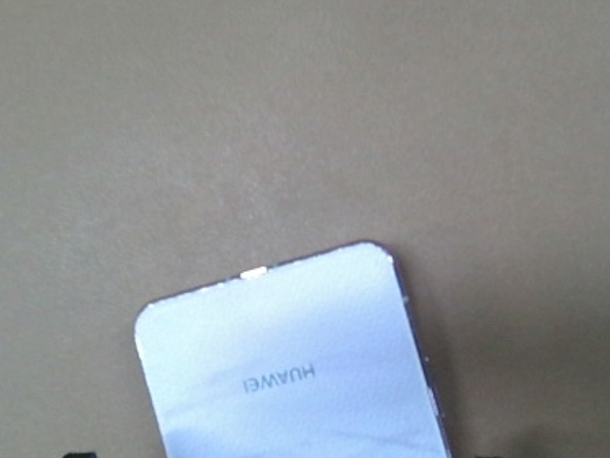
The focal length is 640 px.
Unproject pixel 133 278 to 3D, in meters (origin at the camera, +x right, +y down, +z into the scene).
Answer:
(-0.052, 0.015, 0.194)

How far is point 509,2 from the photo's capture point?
0.601ft

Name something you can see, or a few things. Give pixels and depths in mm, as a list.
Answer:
- squarish pale lavender phone (298, 421): 170 mm

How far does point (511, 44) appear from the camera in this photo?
0.18m

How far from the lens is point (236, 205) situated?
0.19 metres

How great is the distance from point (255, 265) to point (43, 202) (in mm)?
71

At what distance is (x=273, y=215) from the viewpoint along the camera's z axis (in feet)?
0.62

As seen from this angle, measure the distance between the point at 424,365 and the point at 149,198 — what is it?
0.10m

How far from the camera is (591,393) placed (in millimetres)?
171

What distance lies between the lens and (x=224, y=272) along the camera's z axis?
0.19 m

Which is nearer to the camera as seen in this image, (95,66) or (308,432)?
(308,432)

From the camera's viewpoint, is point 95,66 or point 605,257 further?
point 95,66

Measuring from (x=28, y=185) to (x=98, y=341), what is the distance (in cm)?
5.4

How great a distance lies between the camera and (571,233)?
0.576 ft

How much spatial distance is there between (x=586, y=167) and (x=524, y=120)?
0.02 metres

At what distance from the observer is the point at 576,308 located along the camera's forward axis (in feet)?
0.57

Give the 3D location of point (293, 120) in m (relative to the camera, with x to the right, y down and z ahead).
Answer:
(-0.003, -0.032, 0.190)
